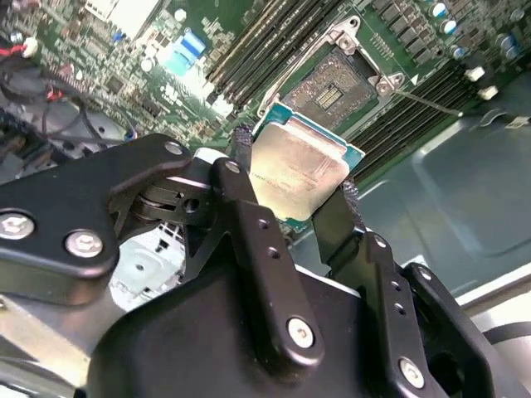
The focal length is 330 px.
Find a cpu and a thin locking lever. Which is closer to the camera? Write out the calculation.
Cpu: pixel (298, 165), depth ~ 14.3 cm
Thin locking lever: pixel (426, 101), depth ~ 26.0 cm
Compare the depths: 14.3 < 26.0
Closer to the camera: cpu
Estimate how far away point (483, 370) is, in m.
0.08
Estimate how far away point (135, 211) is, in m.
0.10
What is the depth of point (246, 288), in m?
0.07
